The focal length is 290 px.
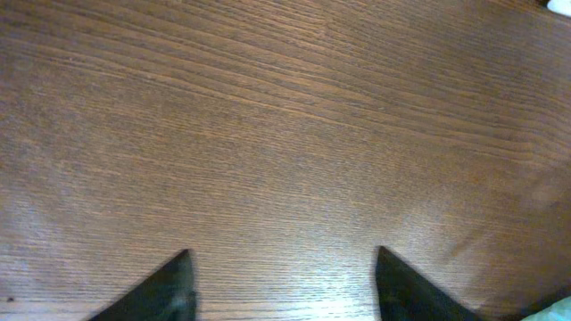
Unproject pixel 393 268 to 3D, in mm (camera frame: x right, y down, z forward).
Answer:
(29, 30, 79)

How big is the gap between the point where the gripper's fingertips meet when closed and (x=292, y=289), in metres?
0.132

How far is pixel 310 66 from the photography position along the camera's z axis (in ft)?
0.606

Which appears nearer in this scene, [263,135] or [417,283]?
[417,283]

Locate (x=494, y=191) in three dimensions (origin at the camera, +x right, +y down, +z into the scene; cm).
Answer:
(17.0, 2.5, 23.4)

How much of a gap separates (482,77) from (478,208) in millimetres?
104

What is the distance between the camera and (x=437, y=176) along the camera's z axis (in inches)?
8.67

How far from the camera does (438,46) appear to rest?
0.200 m

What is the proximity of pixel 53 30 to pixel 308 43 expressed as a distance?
0.141 meters

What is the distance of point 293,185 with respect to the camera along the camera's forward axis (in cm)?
19.8

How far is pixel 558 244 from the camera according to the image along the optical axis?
260 millimetres

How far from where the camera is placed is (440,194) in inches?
8.81

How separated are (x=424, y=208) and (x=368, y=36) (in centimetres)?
13.4

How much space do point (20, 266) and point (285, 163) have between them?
6.76 inches

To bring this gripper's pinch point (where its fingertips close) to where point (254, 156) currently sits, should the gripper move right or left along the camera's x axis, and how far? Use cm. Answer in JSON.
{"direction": "left", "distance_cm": 2.0}

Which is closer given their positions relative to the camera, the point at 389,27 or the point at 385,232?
the point at 389,27

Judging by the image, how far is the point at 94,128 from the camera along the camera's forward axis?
6.53 inches

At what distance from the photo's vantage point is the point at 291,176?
19.6 cm

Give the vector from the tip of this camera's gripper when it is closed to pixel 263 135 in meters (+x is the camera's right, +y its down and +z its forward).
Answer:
(-0.014, -0.050, 0.092)

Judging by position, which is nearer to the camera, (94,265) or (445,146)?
(94,265)

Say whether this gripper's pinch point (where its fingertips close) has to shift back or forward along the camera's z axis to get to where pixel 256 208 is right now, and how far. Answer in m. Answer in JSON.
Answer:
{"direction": "forward", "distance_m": 0.100}

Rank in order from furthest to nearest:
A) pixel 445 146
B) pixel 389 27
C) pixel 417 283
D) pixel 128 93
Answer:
pixel 445 146, pixel 389 27, pixel 128 93, pixel 417 283

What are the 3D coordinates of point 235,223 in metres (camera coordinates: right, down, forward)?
(-0.035, 0.042, 0.194)

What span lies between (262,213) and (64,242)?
4.79 inches

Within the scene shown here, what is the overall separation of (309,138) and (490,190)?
160 millimetres

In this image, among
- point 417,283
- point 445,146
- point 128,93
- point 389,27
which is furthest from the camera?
point 445,146

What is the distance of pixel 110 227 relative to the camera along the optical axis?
17.8 centimetres
